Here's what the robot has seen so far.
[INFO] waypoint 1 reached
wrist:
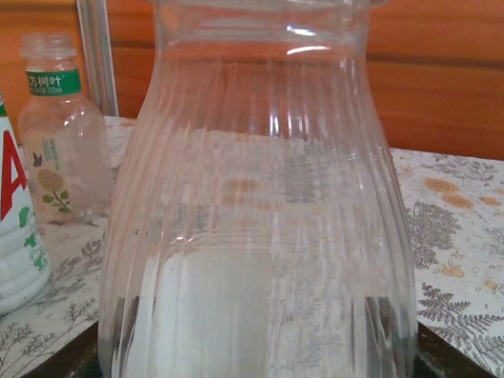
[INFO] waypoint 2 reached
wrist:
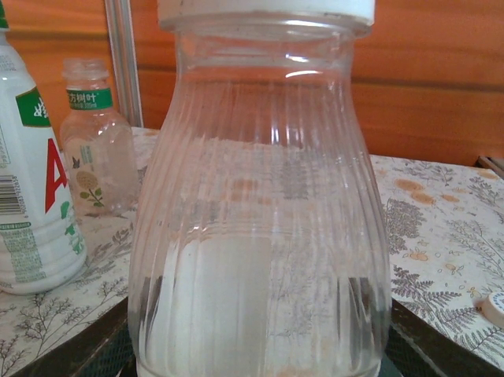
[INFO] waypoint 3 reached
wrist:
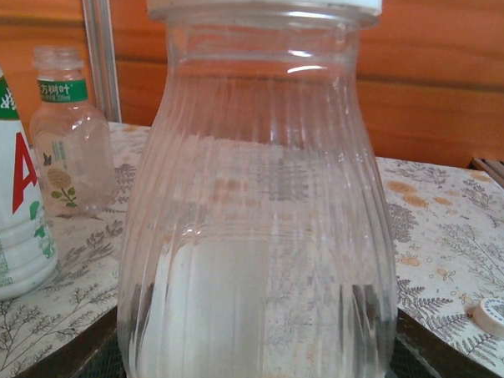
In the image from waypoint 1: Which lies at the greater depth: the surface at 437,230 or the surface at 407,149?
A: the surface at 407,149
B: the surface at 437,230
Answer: A: the surface at 407,149
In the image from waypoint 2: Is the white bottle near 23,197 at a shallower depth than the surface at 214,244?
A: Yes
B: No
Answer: B: No
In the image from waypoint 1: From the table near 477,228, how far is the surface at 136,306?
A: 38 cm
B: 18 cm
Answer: A: 38 cm
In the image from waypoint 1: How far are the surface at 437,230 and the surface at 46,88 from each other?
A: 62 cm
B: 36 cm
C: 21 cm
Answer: B: 36 cm
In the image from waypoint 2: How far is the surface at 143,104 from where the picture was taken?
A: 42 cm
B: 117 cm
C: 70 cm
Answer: C: 70 cm
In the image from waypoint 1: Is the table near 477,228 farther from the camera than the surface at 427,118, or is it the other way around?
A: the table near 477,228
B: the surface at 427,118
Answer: B: the surface at 427,118
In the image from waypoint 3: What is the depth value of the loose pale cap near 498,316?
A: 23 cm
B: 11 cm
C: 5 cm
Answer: A: 23 cm
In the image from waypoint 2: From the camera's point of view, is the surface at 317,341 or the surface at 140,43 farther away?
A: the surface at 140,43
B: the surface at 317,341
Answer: A: the surface at 140,43
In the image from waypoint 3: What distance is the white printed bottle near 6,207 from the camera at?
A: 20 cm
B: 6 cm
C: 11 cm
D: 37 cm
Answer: A: 20 cm
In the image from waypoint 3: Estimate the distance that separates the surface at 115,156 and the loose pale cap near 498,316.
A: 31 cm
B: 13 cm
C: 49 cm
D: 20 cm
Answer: C: 49 cm
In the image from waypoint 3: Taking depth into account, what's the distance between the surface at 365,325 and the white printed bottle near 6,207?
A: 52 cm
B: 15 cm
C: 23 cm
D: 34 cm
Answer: C: 23 cm
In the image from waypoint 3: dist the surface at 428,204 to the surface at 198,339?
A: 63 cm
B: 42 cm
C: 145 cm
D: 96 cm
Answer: B: 42 cm
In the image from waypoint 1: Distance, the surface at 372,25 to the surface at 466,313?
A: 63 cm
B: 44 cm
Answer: B: 44 cm
